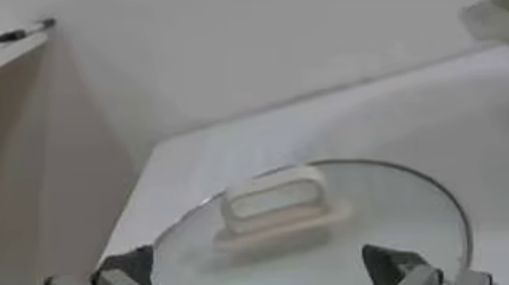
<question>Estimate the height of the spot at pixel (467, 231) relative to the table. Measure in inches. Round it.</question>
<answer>0 inches</answer>
